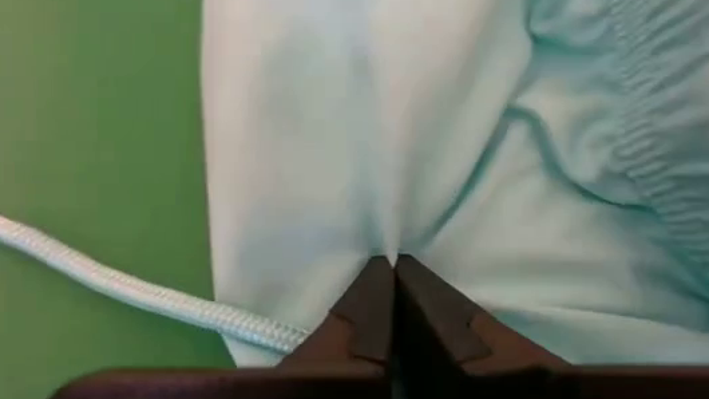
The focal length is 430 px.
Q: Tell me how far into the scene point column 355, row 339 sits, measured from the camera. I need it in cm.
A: 6.5
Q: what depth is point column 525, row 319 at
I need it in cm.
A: 11.1
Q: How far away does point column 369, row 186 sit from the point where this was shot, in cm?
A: 12.1
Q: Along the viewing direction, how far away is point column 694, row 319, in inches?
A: 4.7
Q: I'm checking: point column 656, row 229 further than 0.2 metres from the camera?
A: No
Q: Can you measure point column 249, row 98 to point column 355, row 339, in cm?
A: 8.8
